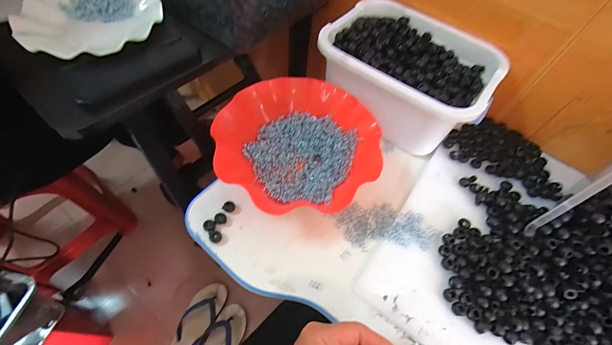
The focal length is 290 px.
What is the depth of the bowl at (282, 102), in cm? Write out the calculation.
Endpoints: (210, 133), (382, 133)
True size ≈ 24.7 cm
Apparent size = 382 - 210 = 172 px
Depth = focal length × true size / apparent size = 290 × 24.7 / 172 = 41.6 cm
